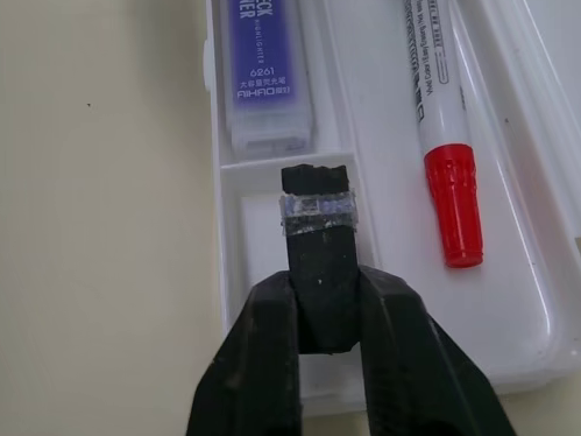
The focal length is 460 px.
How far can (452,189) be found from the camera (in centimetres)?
13.9

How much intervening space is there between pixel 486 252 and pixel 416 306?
8.1cm

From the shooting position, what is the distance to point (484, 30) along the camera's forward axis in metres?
0.170

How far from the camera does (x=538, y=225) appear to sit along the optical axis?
147mm

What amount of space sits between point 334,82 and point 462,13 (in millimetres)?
57

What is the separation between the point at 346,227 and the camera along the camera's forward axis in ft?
0.317

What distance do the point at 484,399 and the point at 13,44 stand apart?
21.1 centimetres

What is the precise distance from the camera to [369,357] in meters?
0.082

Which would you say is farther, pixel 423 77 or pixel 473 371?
pixel 423 77

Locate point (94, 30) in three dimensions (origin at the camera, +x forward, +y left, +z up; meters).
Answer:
(0.188, 0.081, 0.077)

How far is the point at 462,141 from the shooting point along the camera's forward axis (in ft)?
0.473

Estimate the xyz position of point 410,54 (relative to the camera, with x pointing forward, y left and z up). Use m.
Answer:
(0.166, -0.043, 0.058)

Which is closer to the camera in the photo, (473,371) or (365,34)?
(473,371)

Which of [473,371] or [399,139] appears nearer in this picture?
[473,371]

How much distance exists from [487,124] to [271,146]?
3.02 inches

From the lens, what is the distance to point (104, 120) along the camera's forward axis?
16.9cm

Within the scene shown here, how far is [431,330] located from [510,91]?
0.402ft

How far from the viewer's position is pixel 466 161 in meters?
0.141

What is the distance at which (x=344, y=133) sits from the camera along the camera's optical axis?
0.160m

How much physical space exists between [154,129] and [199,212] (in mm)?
39

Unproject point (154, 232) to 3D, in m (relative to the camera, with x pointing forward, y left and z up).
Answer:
(0.150, 0.045, -0.005)
